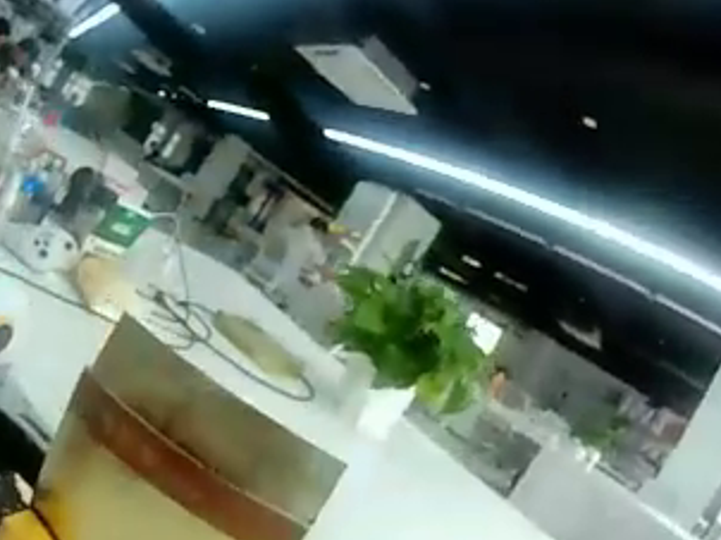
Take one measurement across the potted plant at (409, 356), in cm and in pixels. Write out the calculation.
Physical size ≈ 25.6 cm
Opposite edges: (382, 273), (425, 405)
Size in the image = sqrt((425 - 382)^2 + (405 - 273)^2) = 139 px
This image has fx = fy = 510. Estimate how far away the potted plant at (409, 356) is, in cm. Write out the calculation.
Distance from the camera = focal length * physical size / size in the image = 510 * 25.6 / 139 = 93.9 cm
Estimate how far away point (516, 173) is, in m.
4.31
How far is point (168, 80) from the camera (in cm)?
556.4
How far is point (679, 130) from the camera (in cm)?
249.5
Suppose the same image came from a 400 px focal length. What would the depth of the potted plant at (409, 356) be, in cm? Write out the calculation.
Distance from the camera = focal length * physical size / size in the image = 400 * 25.6 / 139 = 73.7 cm
